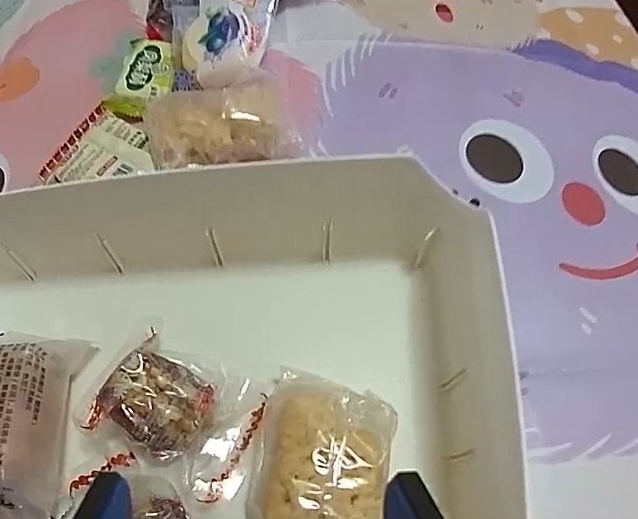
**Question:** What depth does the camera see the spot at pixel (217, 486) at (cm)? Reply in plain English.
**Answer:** Along the camera's viewing axis, the spot at pixel (217, 486) is 25.1 centimeters out.

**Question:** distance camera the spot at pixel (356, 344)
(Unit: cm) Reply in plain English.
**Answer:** From the lens, the spot at pixel (356, 344) is about 28.5 centimeters away.

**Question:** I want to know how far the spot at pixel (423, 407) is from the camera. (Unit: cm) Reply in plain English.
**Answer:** The spot at pixel (423, 407) lies at roughly 27.0 centimeters from the camera.

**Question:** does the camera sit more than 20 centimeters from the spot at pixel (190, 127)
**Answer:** yes

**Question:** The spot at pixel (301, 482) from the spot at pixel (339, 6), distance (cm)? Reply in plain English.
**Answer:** Measured in 3D, the distance from the spot at pixel (301, 482) to the spot at pixel (339, 6) is 35.7 centimeters.

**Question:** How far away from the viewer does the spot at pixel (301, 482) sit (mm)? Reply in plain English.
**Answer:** The range from the camera to the spot at pixel (301, 482) is 223 millimeters.

